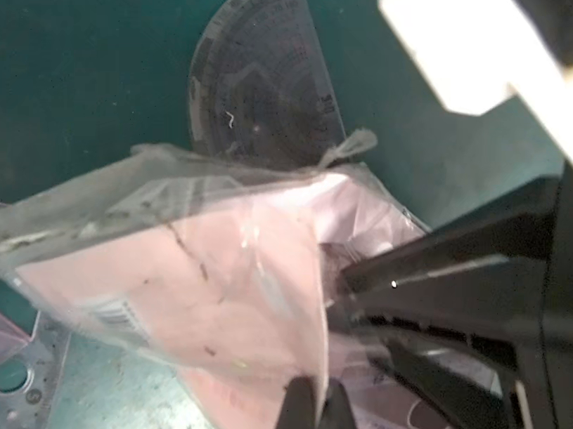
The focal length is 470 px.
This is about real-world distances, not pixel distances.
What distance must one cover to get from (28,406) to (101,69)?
9.9 cm

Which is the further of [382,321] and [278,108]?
[278,108]

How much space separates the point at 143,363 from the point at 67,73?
0.09 metres

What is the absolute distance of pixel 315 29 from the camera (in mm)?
173

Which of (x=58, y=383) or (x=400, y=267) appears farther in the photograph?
(x=58, y=383)

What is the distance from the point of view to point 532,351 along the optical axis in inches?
4.40

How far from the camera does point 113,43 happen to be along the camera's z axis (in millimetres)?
152

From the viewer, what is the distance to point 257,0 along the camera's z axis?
6.48 inches

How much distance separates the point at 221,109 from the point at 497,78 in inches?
4.36

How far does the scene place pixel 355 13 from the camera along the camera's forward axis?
6.95 inches

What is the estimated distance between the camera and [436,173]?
0.641 feet

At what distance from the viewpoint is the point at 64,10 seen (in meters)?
0.15

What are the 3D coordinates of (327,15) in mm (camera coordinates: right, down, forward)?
(16, -72, 173)

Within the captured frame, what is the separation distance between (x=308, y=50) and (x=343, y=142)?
0.116 feet

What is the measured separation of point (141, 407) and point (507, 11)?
0.16 metres

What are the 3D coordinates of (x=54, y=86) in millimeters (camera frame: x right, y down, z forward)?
(-72, -38, 149)

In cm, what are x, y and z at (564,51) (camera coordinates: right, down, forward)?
(4.0, -2.2, 6.3)

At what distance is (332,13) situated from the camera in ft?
0.57

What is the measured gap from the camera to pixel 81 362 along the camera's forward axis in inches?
6.32

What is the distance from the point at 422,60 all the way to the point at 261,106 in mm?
99
